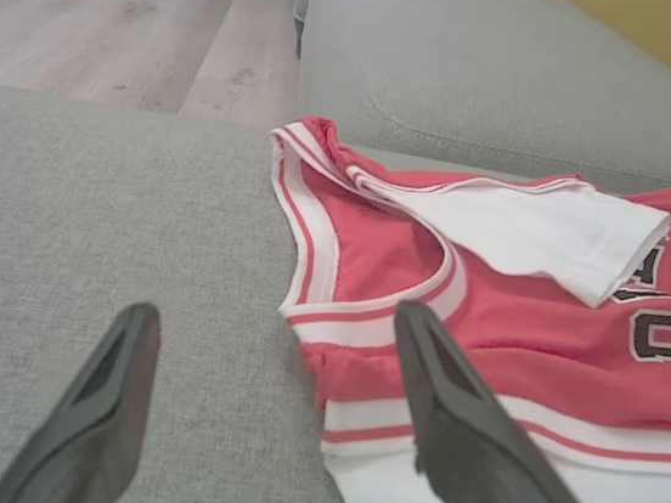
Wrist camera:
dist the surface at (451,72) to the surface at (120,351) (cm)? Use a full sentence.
The actual distance between the surface at (451,72) and the surface at (120,351) is close to 63 cm.
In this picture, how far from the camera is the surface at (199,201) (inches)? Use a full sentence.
In this image, the depth of the surface at (199,201) is roughly 12 in.
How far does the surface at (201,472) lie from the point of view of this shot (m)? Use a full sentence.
Relative to the camera, the surface at (201,472) sits at a depth of 0.17 m.
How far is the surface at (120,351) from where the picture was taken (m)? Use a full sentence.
The distance from the camera to the surface at (120,351) is 0.09 m.
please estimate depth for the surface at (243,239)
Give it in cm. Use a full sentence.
The range from the camera to the surface at (243,239) is 27 cm.
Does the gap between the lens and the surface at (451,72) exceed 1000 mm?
no
